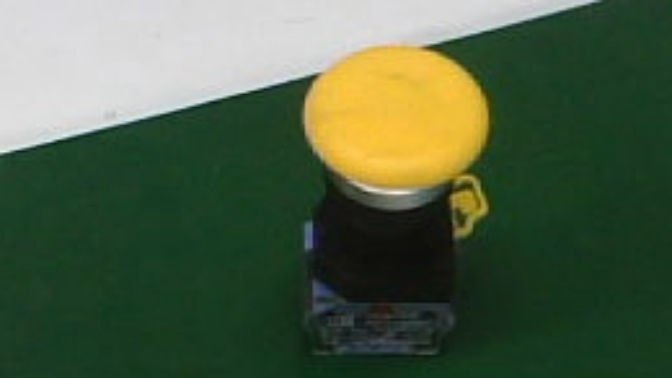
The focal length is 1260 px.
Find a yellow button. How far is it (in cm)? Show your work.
Pixel: (396, 117)
Edge pixels: (306, 117), (487, 117)
Apparent size = 487 - 306 = 181 px
Physical size ≈ 3.6 cm
Depth = focal length · physical size / apparent size = 1260 · 3.6 / 181 = 25.1 cm
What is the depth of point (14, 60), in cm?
47.3
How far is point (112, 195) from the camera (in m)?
0.348
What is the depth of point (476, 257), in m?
0.333
